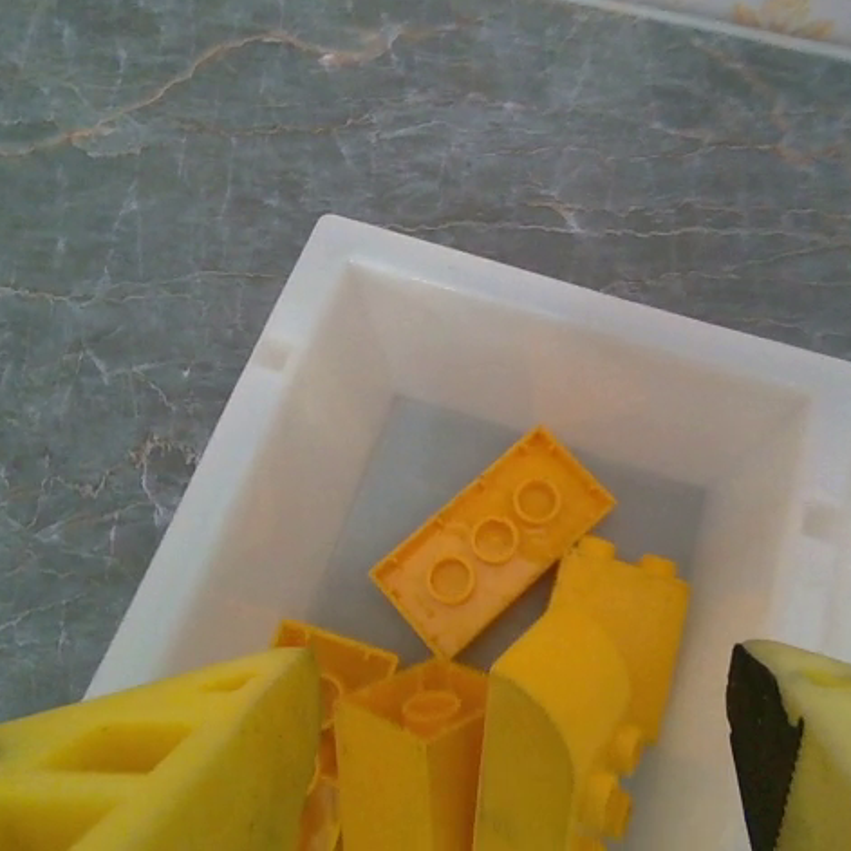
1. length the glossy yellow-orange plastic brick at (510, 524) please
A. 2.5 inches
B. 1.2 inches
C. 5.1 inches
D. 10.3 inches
A. 2.5 inches
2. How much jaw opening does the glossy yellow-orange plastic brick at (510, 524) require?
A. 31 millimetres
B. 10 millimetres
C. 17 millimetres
A. 31 millimetres
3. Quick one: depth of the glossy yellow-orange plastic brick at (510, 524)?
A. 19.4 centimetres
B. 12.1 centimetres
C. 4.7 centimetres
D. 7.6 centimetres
A. 19.4 centimetres
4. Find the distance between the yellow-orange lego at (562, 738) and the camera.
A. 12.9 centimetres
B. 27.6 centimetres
A. 12.9 centimetres
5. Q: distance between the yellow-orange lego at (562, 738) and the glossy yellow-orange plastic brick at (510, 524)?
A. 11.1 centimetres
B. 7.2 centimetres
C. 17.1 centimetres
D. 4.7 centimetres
B. 7.2 centimetres
